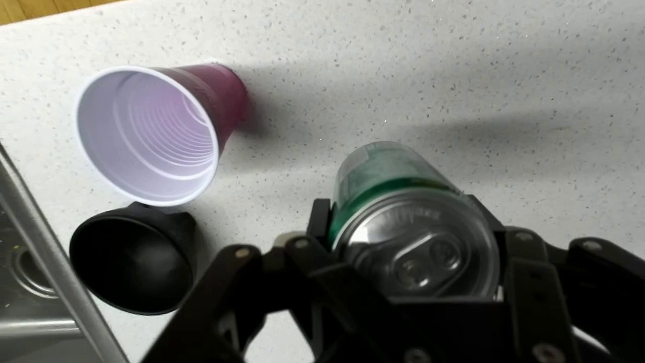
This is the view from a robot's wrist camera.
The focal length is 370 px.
Between point [10, 328] and point [204, 56], which is further from where the shot was taken?
point [10, 328]
For this photo, is point [223, 179] or point [455, 24] closer to the camera?
point [455, 24]
How far does the camera sit from point [425, 95]? [mm]
315
Given 130 millimeters, is point [626, 129] nearer the camera than that? True or false?
false
